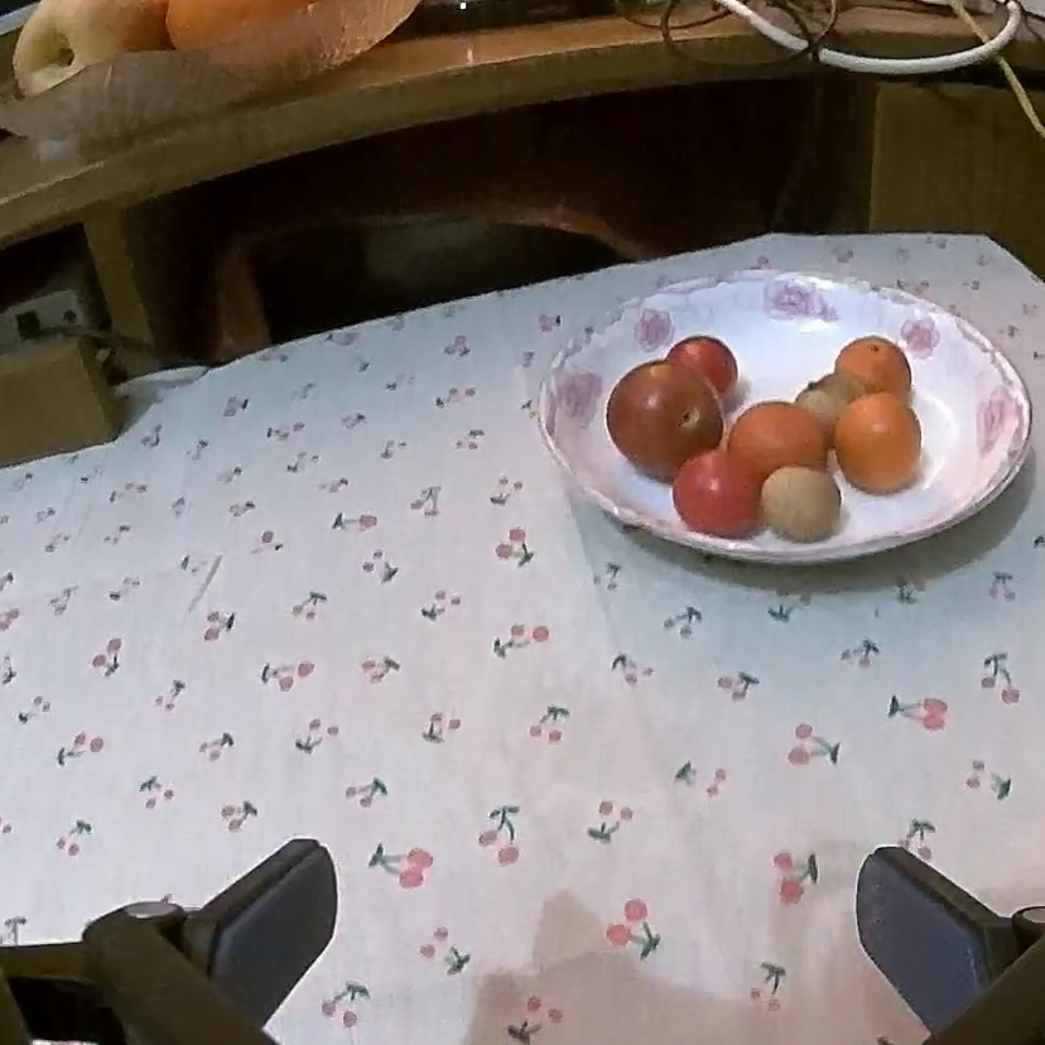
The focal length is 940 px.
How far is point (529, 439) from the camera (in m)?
0.374
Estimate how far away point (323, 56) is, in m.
0.355
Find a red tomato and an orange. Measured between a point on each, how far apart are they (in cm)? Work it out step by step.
Red tomato: pixel (717, 495), depth ≈ 29.7 cm
Orange: pixel (879, 443), depth ≈ 30.5 cm
Difference across the image ≈ 6.1 cm
Depth difference = 30.5 - 29.7 = 0.8 cm
Straight-line distance = sqrt(difference across the image^2 + depth difference^2) = sqrt(6.1^2 + 0.8^2) = 6.2 cm
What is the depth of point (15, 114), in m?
0.307
